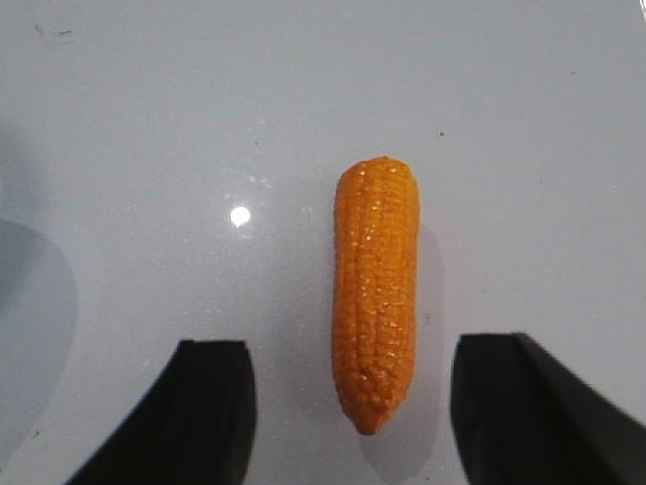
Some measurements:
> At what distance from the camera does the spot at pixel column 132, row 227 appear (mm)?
356 mm
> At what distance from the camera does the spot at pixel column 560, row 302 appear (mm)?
310 mm
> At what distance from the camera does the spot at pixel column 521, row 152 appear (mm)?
353 mm
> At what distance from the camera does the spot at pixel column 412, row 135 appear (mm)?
366 mm
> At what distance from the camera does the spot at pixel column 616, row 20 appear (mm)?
394 mm
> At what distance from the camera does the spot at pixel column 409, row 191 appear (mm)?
293 mm
